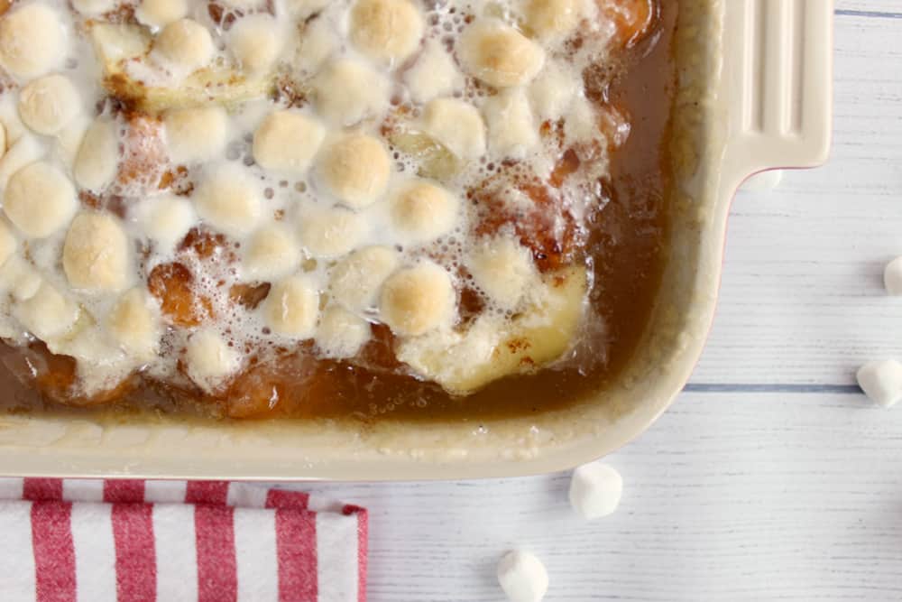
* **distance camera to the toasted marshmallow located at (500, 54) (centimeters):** 31.0
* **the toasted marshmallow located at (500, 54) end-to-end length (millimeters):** 19
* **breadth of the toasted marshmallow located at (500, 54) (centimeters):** 1.3
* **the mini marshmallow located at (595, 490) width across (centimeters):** 1.3
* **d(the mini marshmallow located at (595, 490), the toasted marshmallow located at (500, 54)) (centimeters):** 10.7
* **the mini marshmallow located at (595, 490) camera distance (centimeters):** 34.6
